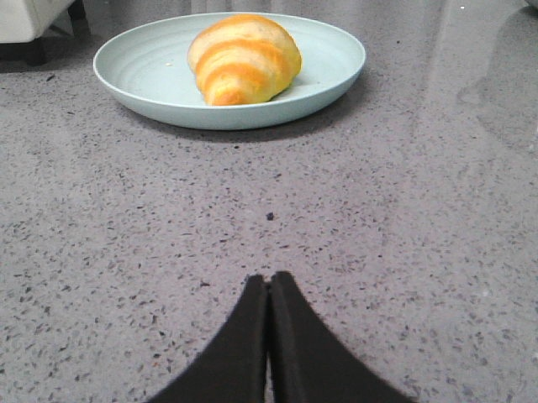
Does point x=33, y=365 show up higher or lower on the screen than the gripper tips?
lower

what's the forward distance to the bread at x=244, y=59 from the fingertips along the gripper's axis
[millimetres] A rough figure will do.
192

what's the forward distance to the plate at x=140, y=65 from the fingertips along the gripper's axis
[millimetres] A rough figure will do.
265

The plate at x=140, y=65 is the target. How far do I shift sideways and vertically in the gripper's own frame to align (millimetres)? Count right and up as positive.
[-107, 49]

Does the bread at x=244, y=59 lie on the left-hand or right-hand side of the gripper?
left

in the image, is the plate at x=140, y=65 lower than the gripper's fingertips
no

